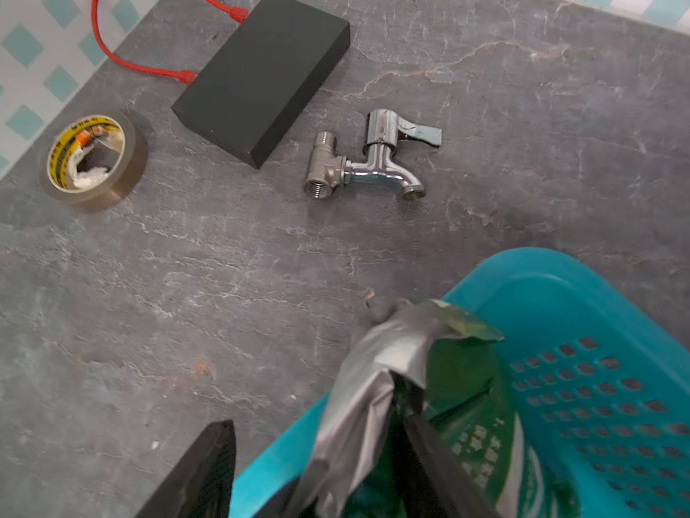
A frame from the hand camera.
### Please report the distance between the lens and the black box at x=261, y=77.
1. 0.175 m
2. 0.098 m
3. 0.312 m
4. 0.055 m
3. 0.312 m

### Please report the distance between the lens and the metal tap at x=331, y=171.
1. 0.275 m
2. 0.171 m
1. 0.275 m

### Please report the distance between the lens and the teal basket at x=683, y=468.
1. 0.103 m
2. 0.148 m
2. 0.148 m

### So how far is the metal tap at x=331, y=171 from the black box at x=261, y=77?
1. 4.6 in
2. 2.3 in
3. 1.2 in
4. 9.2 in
1. 4.6 in

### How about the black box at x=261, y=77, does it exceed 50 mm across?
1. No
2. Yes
2. Yes

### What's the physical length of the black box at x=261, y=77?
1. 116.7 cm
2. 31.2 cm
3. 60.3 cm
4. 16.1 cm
4. 16.1 cm

